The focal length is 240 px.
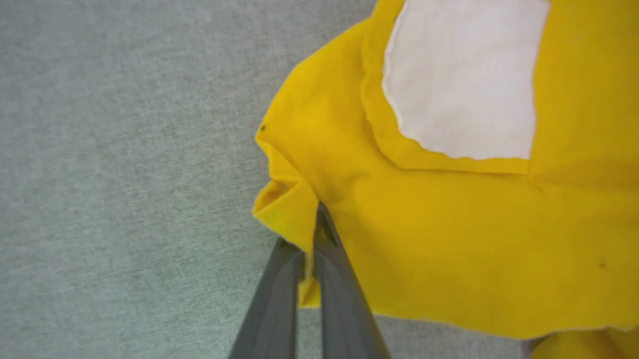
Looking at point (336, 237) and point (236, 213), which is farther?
point (236, 213)

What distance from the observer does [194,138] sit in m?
0.103

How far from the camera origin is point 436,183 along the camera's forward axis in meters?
0.103

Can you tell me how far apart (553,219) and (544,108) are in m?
0.048

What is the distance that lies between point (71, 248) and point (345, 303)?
119 mm

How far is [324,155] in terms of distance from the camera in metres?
0.099

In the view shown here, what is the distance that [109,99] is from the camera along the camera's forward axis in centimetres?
9.8

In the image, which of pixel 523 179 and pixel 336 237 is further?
pixel 523 179

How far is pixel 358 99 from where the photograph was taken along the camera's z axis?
0.099 meters

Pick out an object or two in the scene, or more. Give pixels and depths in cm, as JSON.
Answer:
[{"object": "garment", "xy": [449, 224], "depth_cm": 10.2}]

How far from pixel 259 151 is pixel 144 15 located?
2.95 inches

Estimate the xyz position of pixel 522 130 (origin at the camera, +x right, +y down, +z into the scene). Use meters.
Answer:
(0.088, -0.026, 0.103)

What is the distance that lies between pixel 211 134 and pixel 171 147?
17 mm

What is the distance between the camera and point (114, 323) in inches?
4.09

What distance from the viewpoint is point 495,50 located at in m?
0.100

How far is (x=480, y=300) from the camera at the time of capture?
0.100 m

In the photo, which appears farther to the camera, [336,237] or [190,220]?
[190,220]

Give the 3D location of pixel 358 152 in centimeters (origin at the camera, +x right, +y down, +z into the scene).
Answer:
(1.6, -1.5, 10.0)
